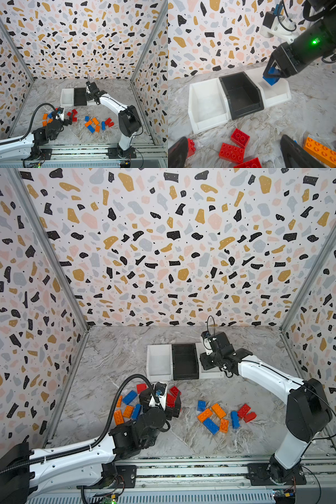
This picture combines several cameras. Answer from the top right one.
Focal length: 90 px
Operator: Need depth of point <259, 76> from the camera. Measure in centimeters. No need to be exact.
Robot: 50 cm.
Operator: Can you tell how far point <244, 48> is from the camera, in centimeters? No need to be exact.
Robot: 63 cm.
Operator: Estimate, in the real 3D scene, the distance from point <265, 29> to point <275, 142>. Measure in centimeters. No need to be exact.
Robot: 29 cm.
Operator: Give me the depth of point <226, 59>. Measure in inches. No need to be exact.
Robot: 24 in.
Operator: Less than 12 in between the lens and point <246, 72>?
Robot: No.
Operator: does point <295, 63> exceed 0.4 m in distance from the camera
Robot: No.
